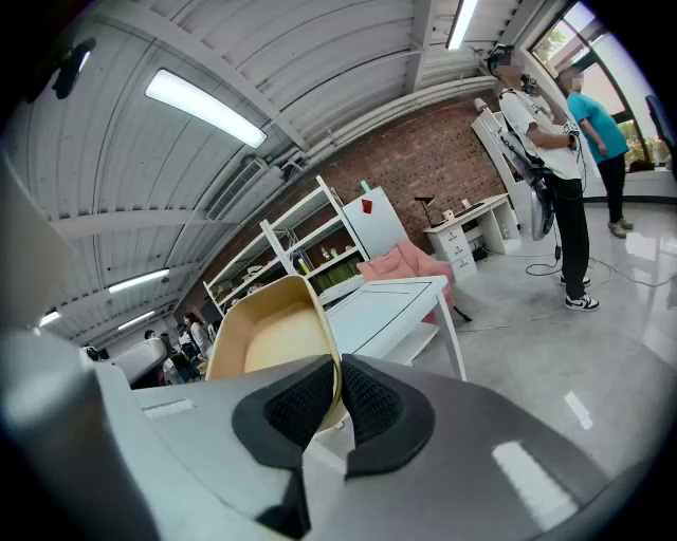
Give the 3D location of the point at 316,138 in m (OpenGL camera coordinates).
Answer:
(-0.386, 2.368, -2.210)

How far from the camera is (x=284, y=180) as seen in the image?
242.7 centimetres

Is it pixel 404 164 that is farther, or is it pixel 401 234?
pixel 404 164

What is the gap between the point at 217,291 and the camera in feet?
9.572

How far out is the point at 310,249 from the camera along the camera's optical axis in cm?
279.5

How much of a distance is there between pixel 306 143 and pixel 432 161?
2029 mm

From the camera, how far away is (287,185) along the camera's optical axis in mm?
2505

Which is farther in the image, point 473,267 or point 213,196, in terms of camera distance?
point 213,196

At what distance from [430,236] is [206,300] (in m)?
5.135

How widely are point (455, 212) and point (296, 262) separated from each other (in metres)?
2.864

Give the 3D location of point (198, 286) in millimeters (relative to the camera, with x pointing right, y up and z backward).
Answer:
(-4201, -285, -3843)

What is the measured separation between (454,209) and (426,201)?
0.669 m

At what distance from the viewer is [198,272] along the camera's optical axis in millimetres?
3562

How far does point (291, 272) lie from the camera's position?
2.249 meters

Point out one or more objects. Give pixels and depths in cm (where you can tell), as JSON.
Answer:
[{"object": "table", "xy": [391, 308], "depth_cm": 60.1}, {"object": "beige bin", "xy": [269, 339]}]

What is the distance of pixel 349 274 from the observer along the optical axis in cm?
235.1

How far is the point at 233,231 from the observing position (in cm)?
296.4

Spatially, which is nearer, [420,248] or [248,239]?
[420,248]
